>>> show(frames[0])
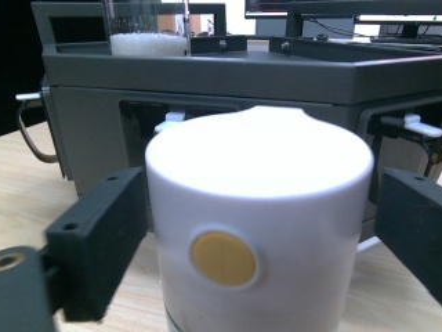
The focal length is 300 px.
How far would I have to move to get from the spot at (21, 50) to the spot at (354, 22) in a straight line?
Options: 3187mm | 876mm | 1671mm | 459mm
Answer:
1671mm
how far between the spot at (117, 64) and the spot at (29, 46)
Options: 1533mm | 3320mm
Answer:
1533mm
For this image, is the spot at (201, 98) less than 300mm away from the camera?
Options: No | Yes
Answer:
Yes
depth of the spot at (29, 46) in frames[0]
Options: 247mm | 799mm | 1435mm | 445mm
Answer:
1435mm
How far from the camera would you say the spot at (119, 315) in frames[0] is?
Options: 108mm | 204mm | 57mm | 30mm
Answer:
204mm
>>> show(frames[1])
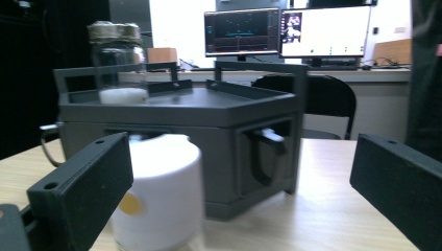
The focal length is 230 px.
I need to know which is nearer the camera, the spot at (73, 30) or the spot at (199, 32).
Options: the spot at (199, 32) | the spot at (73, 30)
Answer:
the spot at (73, 30)
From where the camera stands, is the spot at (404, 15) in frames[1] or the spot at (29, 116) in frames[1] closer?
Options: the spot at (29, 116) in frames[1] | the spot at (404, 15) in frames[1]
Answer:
the spot at (29, 116) in frames[1]
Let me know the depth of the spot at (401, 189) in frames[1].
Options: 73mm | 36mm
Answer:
73mm
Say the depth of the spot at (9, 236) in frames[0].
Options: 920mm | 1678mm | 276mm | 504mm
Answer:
276mm
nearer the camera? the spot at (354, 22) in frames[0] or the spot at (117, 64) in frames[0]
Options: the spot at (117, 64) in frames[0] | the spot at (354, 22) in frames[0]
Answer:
the spot at (117, 64) in frames[0]
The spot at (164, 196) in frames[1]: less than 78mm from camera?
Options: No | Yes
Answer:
No
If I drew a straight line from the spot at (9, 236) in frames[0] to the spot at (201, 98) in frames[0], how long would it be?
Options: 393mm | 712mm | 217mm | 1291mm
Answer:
217mm
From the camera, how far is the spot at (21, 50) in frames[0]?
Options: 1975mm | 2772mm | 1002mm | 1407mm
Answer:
1407mm
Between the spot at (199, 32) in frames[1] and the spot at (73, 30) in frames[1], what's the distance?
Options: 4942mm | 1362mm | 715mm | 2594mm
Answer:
2594mm
